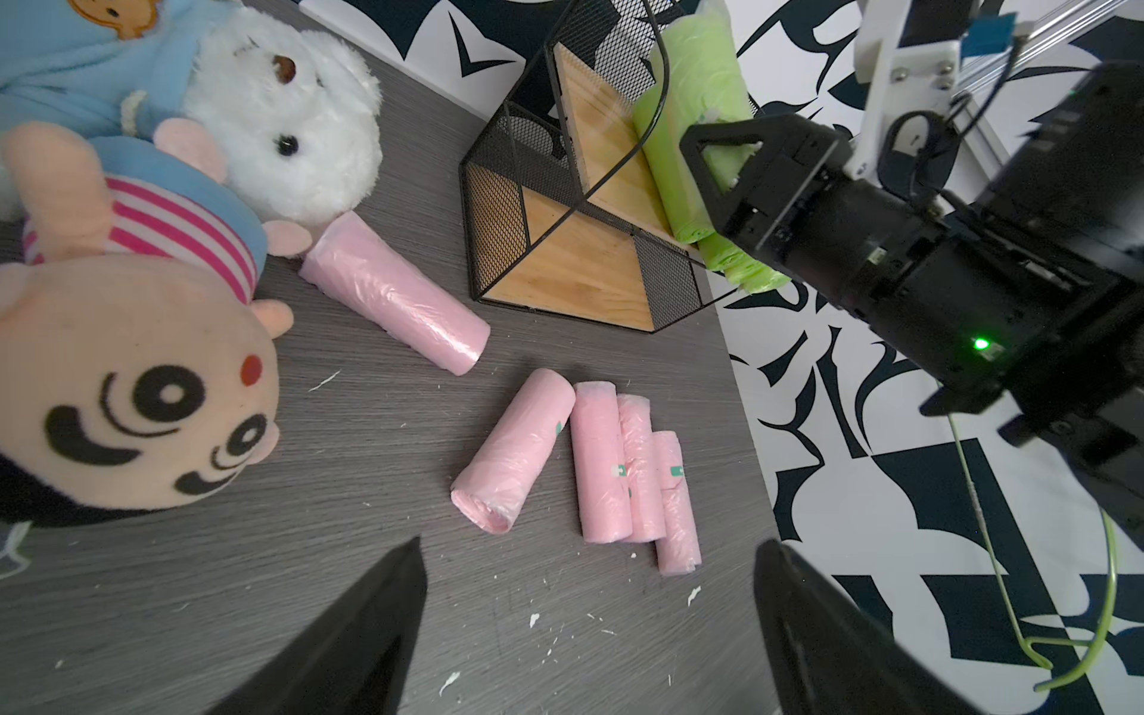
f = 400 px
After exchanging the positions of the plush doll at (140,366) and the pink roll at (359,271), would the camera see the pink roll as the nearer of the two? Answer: Yes
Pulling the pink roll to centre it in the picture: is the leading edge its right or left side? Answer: Right
